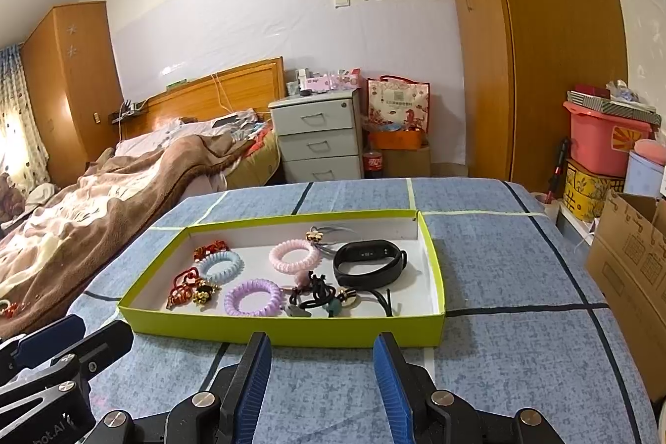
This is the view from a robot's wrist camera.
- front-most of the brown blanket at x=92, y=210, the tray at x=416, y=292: tray
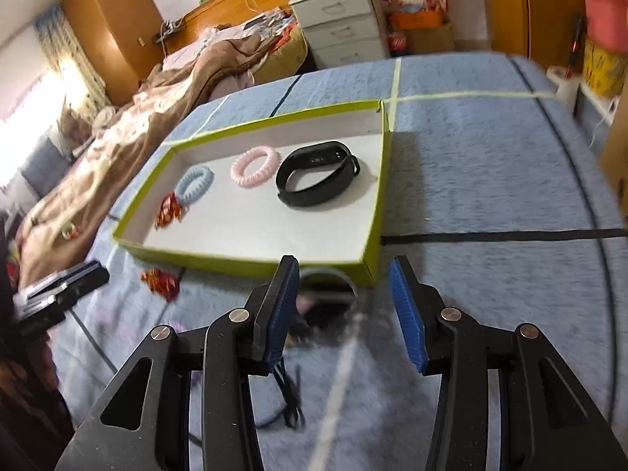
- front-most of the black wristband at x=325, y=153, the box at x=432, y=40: black wristband
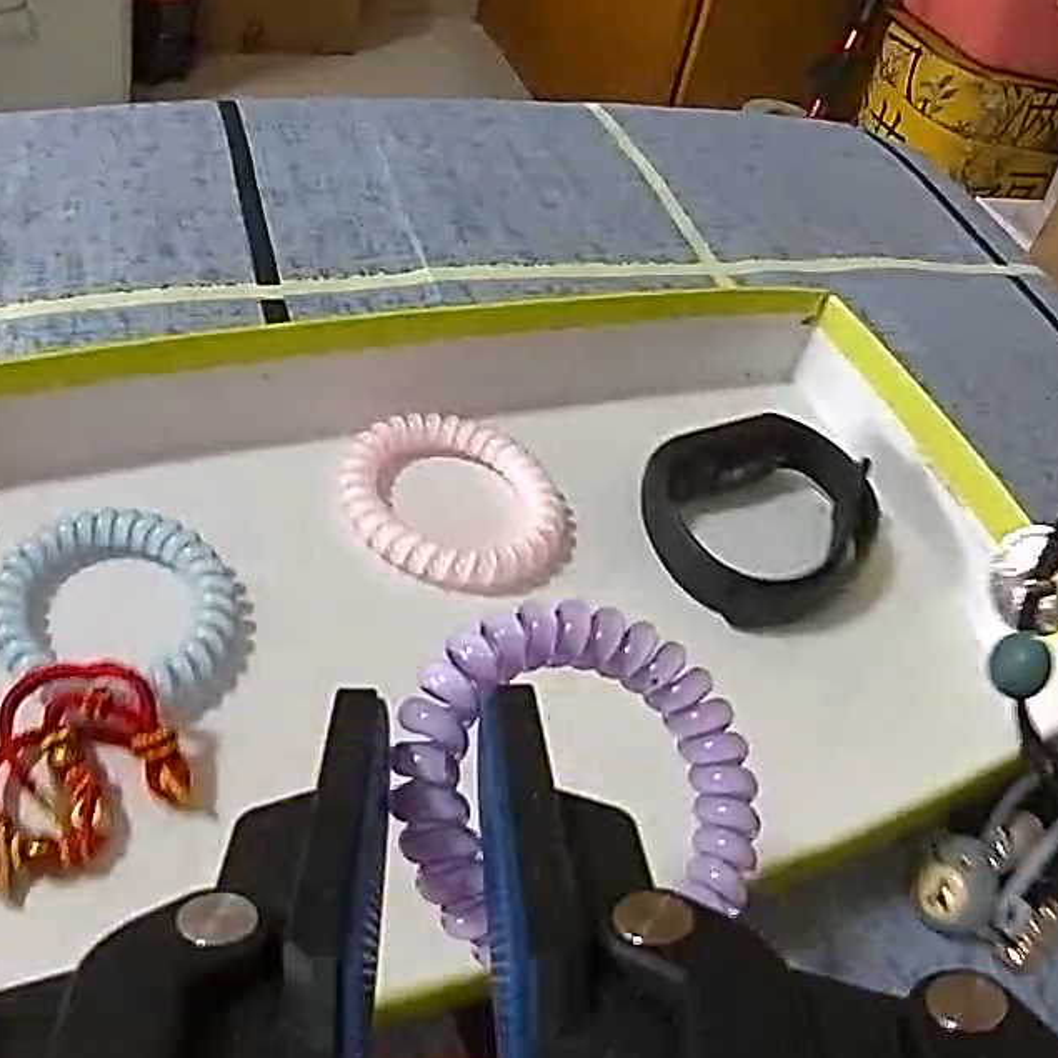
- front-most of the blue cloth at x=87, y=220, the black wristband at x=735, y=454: black wristband
